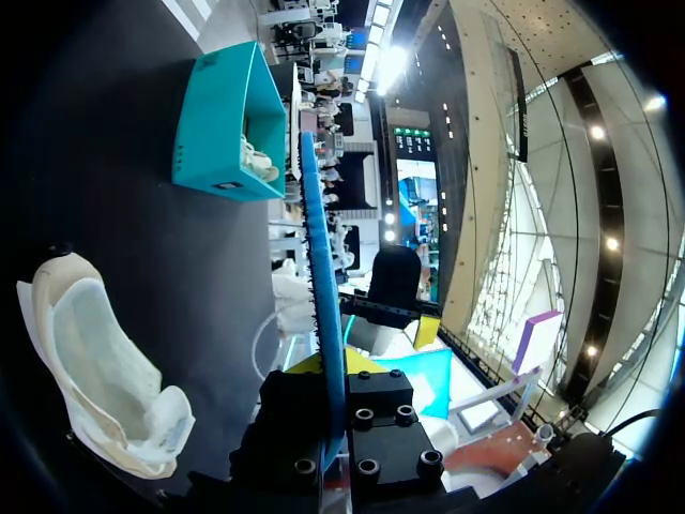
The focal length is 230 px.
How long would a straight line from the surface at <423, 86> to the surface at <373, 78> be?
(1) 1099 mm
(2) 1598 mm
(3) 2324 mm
(2)
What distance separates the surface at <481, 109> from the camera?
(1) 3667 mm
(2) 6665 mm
(1)
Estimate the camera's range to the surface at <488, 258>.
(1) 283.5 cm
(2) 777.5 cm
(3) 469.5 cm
(3)
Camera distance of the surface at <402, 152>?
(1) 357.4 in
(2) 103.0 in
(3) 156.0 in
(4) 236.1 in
(4)
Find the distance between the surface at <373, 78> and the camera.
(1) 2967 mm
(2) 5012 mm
(2)
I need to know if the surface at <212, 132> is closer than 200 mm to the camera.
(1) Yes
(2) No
(2)
